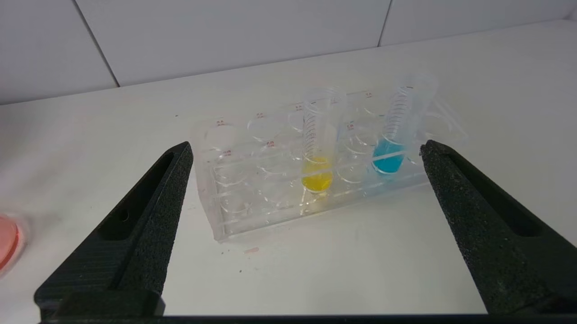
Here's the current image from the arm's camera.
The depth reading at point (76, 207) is 29 cm.
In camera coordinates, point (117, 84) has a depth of 40 cm.
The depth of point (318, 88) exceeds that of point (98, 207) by 12 cm.
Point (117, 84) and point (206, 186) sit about 22 cm from each other.
